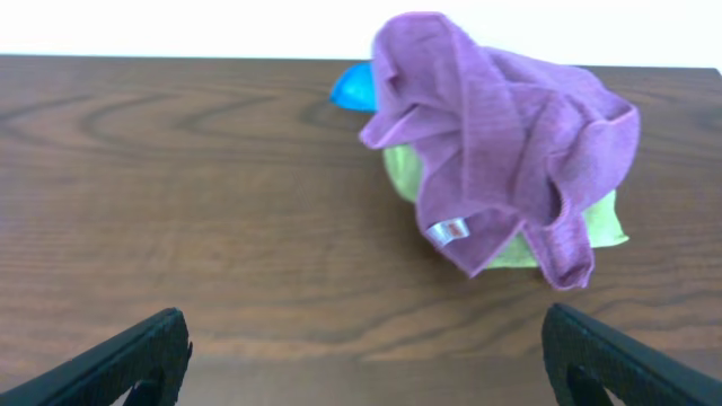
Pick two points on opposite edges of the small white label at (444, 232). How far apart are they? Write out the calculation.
True size: about 3.2 cm
Edges: (431, 238), (465, 224)
Size in the image = sqrt((465 - 431)^2 + (238 - 224)^2) = 37 px
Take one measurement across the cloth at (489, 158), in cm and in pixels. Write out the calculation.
True size: about 19.2 cm
Edges: (375, 114), (598, 200)
Size in the image = sqrt((598 - 375)^2 + (200 - 114)^2) = 239 px
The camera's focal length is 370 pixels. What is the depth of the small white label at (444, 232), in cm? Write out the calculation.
Depth = focal length * true size / size in the image = 370 * 3.2 / 37 = 32.0 cm
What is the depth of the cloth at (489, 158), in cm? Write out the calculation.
Depth = focal length * true size / size in the image = 370 * 19.2 / 239 = 29.7 cm
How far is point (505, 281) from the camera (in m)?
0.34
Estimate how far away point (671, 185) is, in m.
0.40
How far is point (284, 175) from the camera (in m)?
0.38
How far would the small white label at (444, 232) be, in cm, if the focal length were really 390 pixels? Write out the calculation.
Depth = focal length * true size / size in the image = 390 * 3.2 / 37 = 33.7 cm
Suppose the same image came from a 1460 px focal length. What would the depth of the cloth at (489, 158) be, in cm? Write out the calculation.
Depth = focal length * true size / size in the image = 1460 * 19.2 / 239 = 117.3 cm
